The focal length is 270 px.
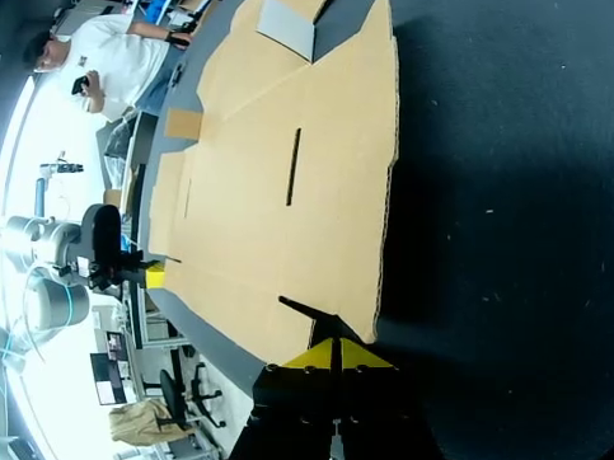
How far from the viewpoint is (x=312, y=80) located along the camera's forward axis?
139mm

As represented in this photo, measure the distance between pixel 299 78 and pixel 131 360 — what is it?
9.076 ft

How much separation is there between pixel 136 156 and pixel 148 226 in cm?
129.3

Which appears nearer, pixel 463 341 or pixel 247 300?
pixel 463 341

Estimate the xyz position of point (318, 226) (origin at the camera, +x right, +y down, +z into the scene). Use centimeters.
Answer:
(0.5, -0.1, 11.8)

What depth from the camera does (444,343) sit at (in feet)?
0.247

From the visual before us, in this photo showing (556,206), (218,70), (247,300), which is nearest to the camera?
(556,206)

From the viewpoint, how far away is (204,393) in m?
2.324

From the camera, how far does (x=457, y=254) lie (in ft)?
0.249

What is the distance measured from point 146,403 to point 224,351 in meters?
2.724

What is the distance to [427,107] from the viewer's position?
0.286 ft

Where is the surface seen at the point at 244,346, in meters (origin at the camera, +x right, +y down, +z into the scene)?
(-0.040, 0.073, 0.155)

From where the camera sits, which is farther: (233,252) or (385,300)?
(233,252)

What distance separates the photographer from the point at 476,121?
7.3 centimetres

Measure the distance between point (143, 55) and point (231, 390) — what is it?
7.596ft

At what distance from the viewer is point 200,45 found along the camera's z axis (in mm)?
459

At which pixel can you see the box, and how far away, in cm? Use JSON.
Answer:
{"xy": [276, 193], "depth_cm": 14.6}

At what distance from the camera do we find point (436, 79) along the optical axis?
0.084 meters
